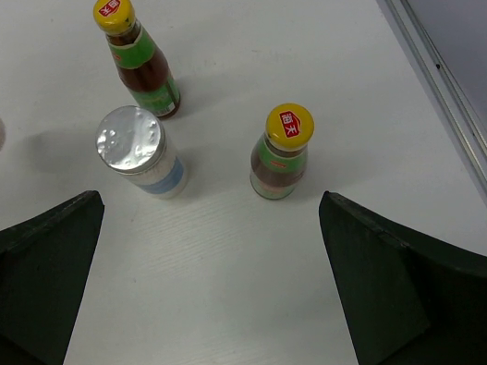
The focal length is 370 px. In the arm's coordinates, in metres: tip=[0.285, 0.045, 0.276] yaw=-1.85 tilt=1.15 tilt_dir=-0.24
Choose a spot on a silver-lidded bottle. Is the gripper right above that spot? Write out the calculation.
Silver-lidded bottle: pixel (134, 147)
Where the gripper would land: (234, 236)
Offset right in the picture ≈ -0.075 m
Offset up in the picture ≈ 0.064 m
Picture right, in the arm's axes = (cos(yaw), sin(yaw)) = (cos(-1.85), sin(-1.85)) = (-0.276, -0.961)
Picture up, in the arm's axes = (-sin(yaw), cos(yaw)) = (0.961, -0.276)
Move = offset right × picture right + offset up × picture up = -0.075 × (-0.276, -0.961) + 0.064 × (0.961, -0.276) = (0.082, 0.054) m
New position = tip + move = (0.285, 0.045) + (0.082, 0.054) = (0.367, 0.099) m
Distance to move = √(0.082² + 0.054²) = 0.098 m
Lined up (within 0.02 m)? 0.098 ≥ 0.02, so no
